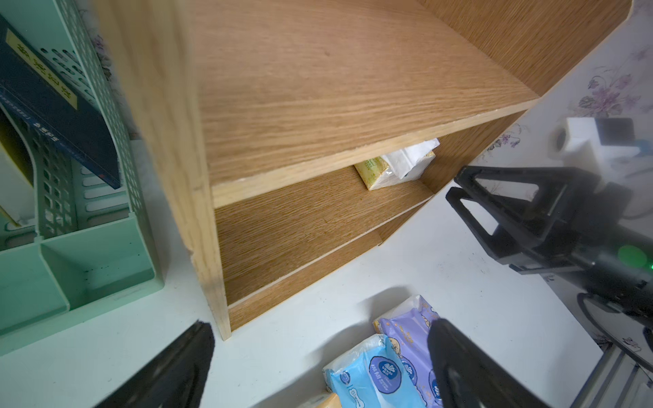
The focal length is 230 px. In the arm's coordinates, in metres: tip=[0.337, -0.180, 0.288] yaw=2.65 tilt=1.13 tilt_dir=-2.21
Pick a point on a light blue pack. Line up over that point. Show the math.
Light blue pack: pixel (368, 377)
Spot straight below the gripper: (260, 367)
Gap right in the picture ≈ 0.139 m
Gap up in the picture ≈ -0.011 m
Picture right, in the arm's axes = (cos(yaw), sin(yaw)) = (cos(2.65), sin(2.65)) = (-0.882, 0.472)
Picture up, in the arm's axes = (-sin(yaw), cos(yaw)) = (-0.472, -0.882)
Move = gap right × picture right + gap up × picture up = 0.139 × (-0.882, 0.472) + (-0.011) × (-0.472, -0.882) = (-0.117, 0.075) m
Target = tip + move = (0.337, -0.180) + (-0.117, 0.075) = (0.220, -0.105) m
Length of the move = √((-0.117)² + 0.075²) = 0.139 m
Lined up before the move (within 0.02 m)? 0.139 ≥ 0.02, so no
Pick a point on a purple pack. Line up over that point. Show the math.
Purple pack: pixel (404, 323)
Spot straight below the gripper: (260, 367)
Gap right in the picture ≈ 0.203 m
Gap up in the picture ≈ 0.052 m
Picture right, in the arm's axes = (cos(yaw), sin(yaw)) = (cos(2.65), sin(2.65)) = (-0.882, 0.472)
Picture up, in the arm's axes = (-sin(yaw), cos(yaw)) = (-0.472, -0.882)
Move = gap right × picture right + gap up × picture up = 0.203 × (-0.882, 0.472) + 0.052 × (-0.472, -0.882) = (-0.204, 0.050) m
Target = tip + move = (0.337, -0.180) + (-0.204, 0.050) = (0.133, -0.130) m
Length of the move = √((-0.204)² + 0.050²) = 0.210 m
Lined up before the move (within 0.02 m)? 0.210 ≥ 0.02, so no
